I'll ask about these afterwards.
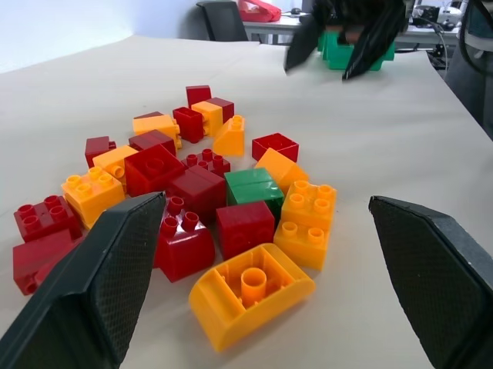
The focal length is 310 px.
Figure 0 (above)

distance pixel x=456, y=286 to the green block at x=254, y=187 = 15.3 centimeters
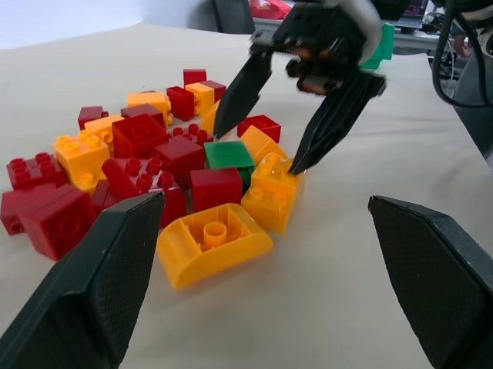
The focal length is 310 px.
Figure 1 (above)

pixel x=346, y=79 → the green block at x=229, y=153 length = 8.9 centimeters
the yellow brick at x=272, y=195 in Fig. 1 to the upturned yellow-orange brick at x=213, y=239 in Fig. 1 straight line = 5.3 centimeters
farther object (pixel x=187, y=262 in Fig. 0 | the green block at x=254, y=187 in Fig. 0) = The green block at x=254, y=187 in Fig. 0
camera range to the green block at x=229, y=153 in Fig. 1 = 21.2 centimeters
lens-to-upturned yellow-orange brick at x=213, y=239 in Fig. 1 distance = 15.7 centimeters
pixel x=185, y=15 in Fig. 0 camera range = 99.3 centimeters
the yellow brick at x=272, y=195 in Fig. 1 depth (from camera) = 19.2 centimeters
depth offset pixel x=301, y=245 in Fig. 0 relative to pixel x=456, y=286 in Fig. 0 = 11.4 centimeters
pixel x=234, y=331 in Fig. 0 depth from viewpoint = 13.7 centimeters
